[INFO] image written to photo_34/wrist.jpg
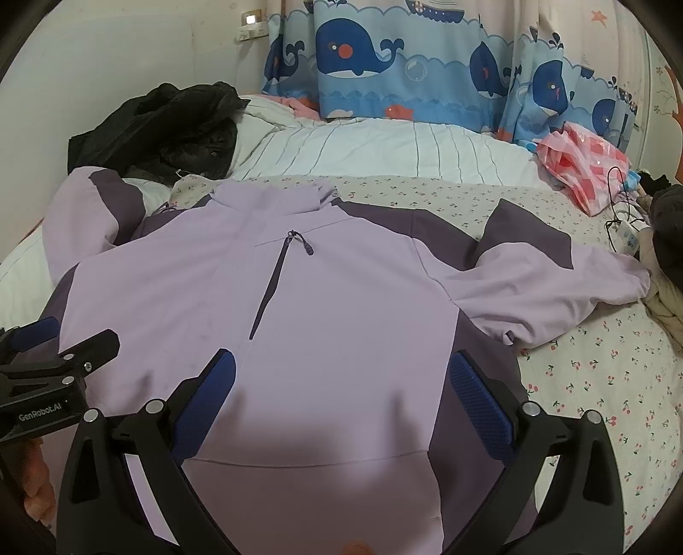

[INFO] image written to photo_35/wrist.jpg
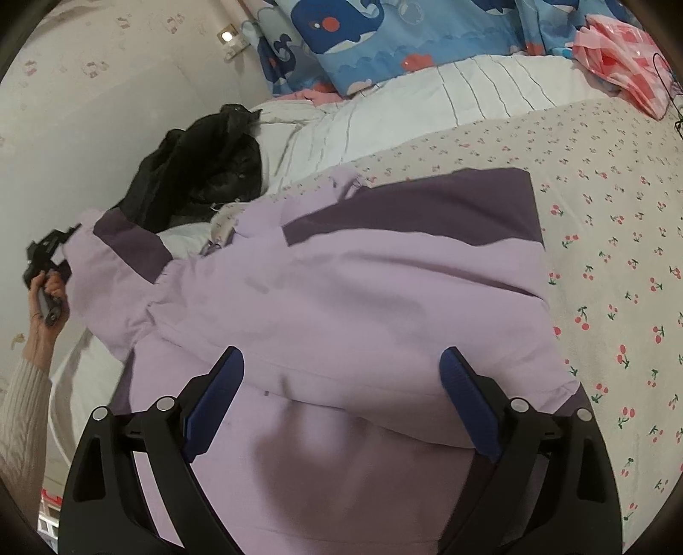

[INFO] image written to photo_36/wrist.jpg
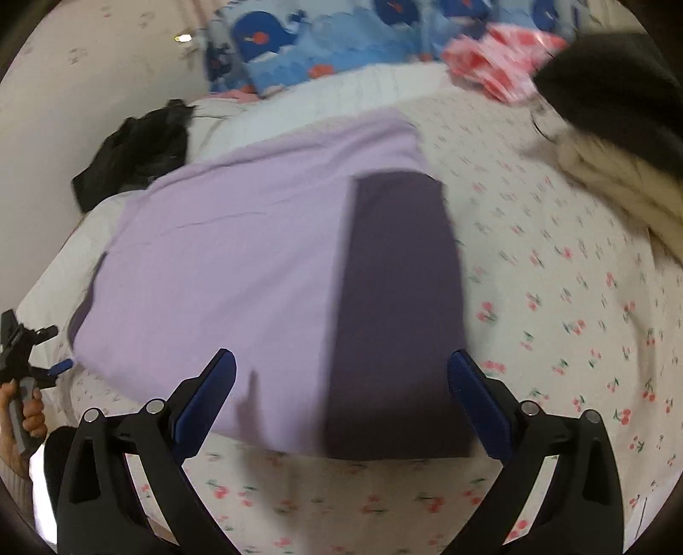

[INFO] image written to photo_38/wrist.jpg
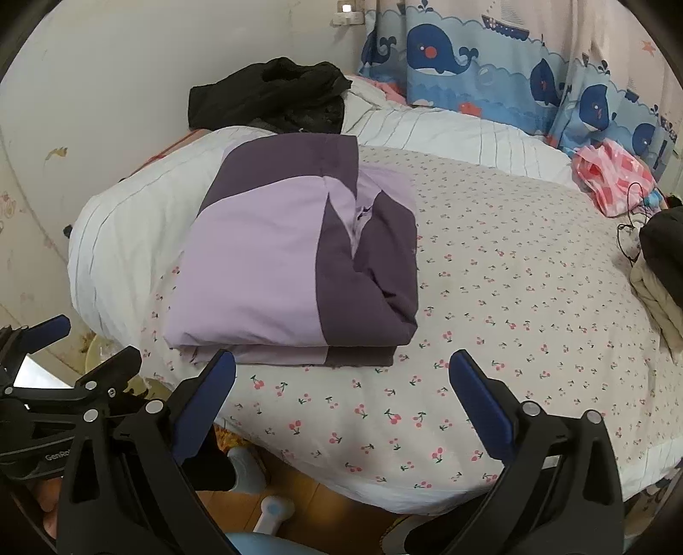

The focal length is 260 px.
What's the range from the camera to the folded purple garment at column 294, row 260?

0.226 m

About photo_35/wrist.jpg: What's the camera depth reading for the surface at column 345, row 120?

0.518 m

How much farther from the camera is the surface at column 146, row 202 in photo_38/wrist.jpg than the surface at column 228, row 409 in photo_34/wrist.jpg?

0.215 m

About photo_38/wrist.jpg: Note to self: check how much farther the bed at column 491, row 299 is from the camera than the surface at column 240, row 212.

0.066 m

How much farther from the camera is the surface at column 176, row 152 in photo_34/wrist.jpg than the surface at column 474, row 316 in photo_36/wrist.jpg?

0.286 m

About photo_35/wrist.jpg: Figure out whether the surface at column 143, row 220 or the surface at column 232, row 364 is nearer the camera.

the surface at column 232, row 364

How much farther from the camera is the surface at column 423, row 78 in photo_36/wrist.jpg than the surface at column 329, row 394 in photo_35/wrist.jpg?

0.380 m

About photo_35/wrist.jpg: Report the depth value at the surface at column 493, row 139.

0.297 m

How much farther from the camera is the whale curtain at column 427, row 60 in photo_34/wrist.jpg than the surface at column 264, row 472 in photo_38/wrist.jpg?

0.112 m

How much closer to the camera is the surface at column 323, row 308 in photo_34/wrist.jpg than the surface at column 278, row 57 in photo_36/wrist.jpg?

0.486 m

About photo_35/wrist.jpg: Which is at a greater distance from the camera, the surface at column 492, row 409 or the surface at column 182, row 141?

the surface at column 182, row 141

